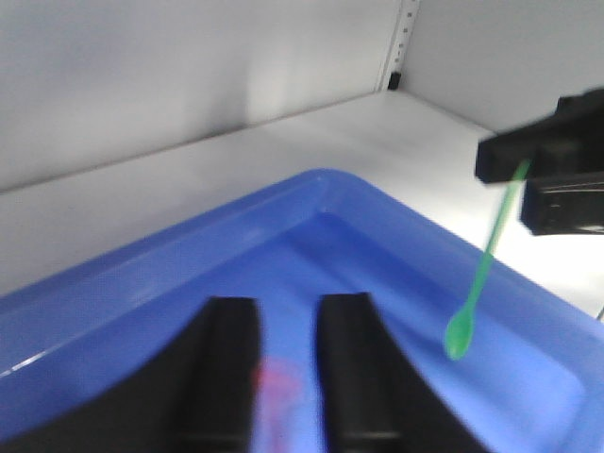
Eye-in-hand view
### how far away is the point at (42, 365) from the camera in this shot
around 24.4 cm

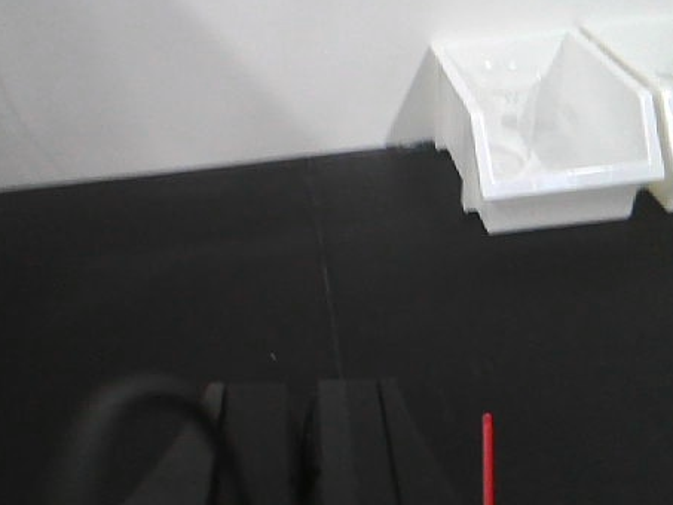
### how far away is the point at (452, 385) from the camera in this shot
around 52.7 cm

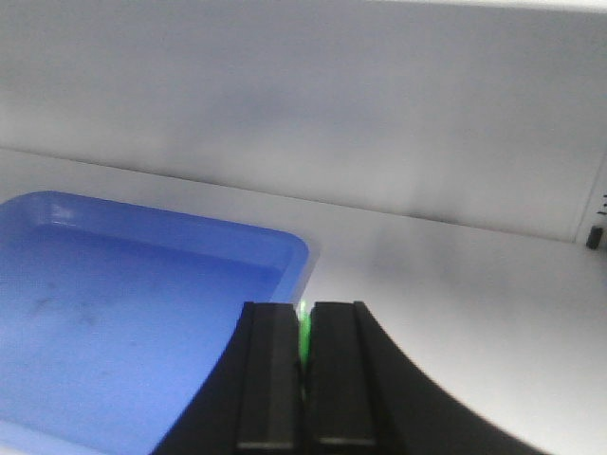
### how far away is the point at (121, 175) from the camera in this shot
around 63.3 cm

